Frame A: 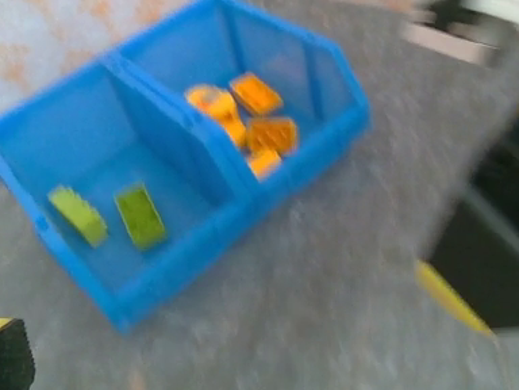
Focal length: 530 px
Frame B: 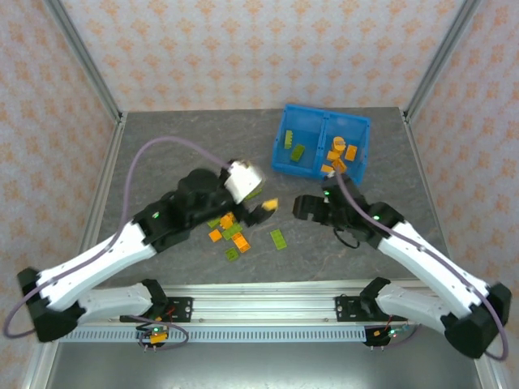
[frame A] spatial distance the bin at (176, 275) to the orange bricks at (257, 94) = 243 millimetres.
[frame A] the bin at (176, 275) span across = 309 millimetres.
